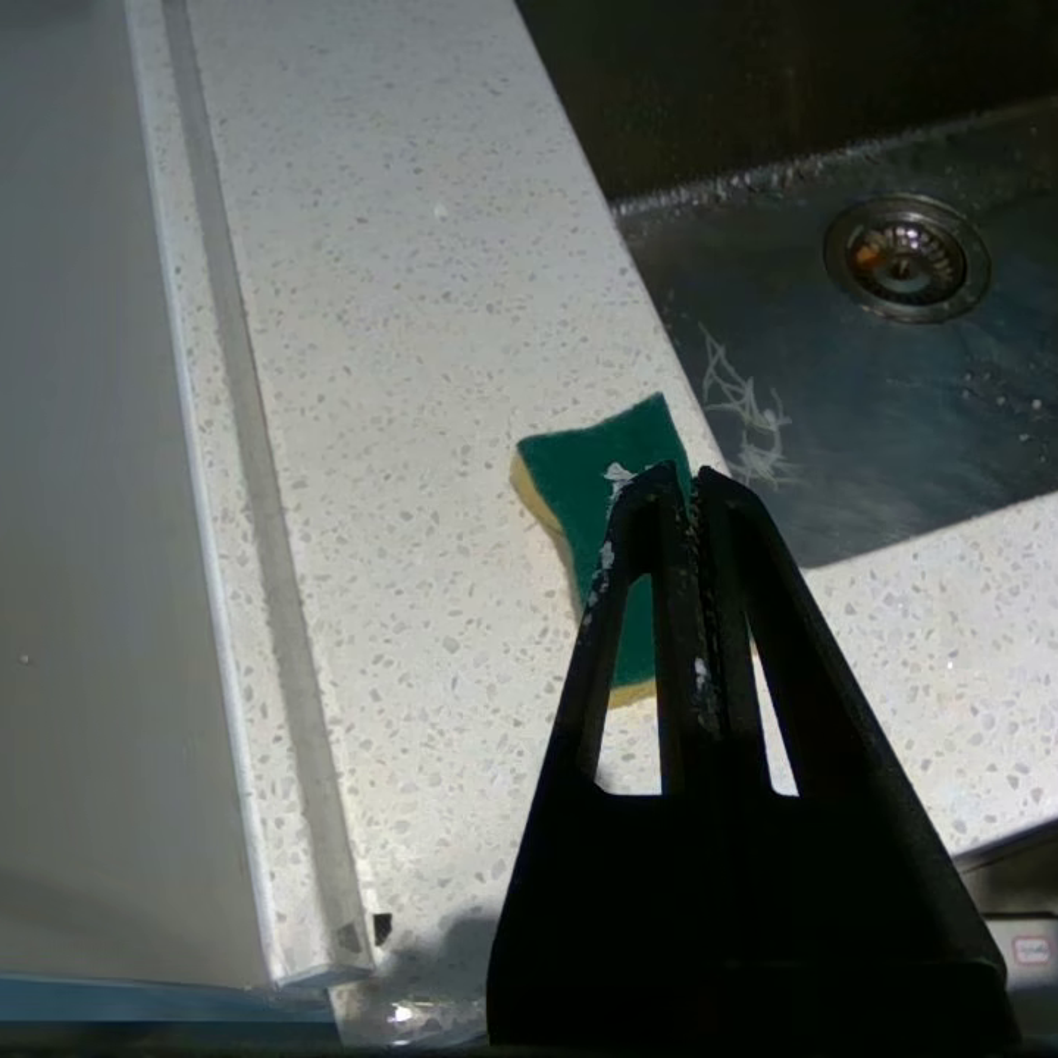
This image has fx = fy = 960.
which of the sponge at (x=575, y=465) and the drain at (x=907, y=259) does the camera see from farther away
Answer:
The drain.
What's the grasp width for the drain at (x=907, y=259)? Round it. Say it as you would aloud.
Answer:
Eleven centimetres.
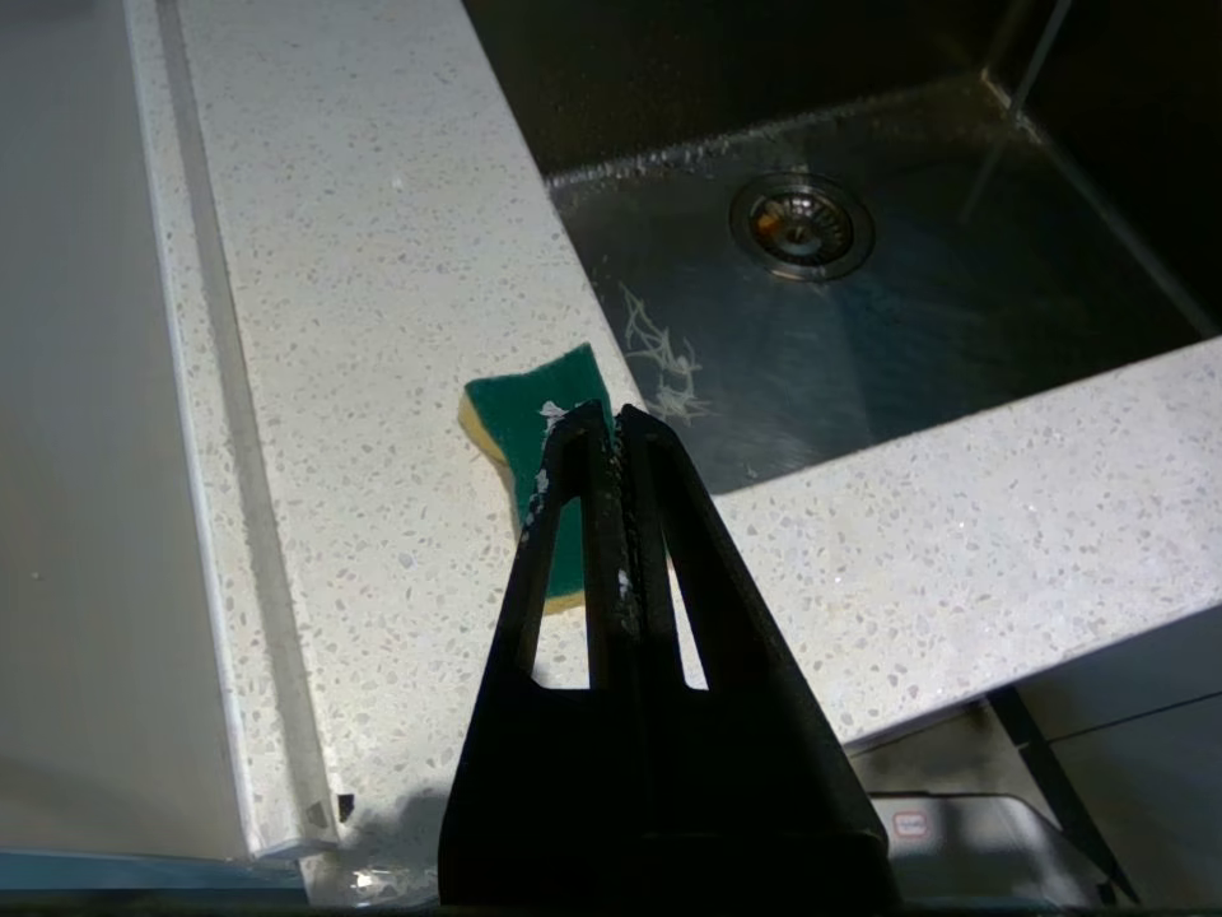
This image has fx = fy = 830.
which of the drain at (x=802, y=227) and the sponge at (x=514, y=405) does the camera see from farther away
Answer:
The drain.
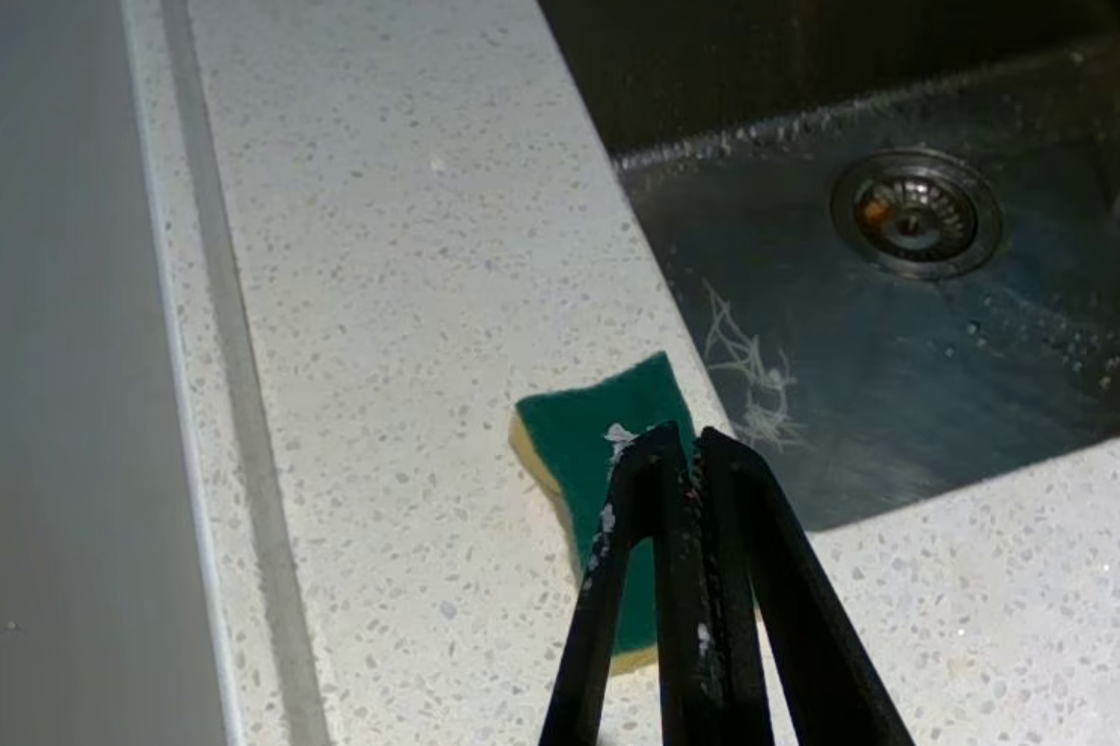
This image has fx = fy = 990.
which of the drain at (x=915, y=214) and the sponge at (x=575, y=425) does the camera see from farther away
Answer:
The drain.
